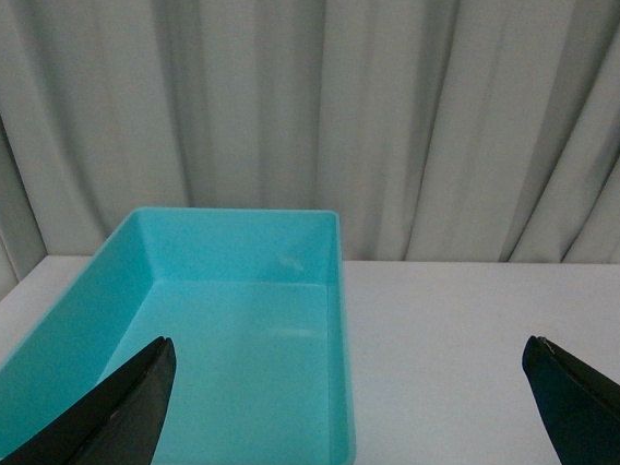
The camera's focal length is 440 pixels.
Operator: How far off is the surface at (18, 135) from whoever took this picture?
Robot: Close to 50.6 cm.
Operator: What's the depth of the surface at (118, 14) in this frame?
Robot: Around 42.8 cm.
Operator: How far away does the surface at (239, 34) sit from the point where this was shot?
Robot: Depth: 44.5 cm.
Operator: From where this photo was taken, how far away is the surface at (71, 83)?
Robot: 48.4 cm or so.
Operator: Do you think the surface at (231, 358) or the surface at (273, 291) is closer to the camera?
Robot: Looks like the surface at (231, 358).
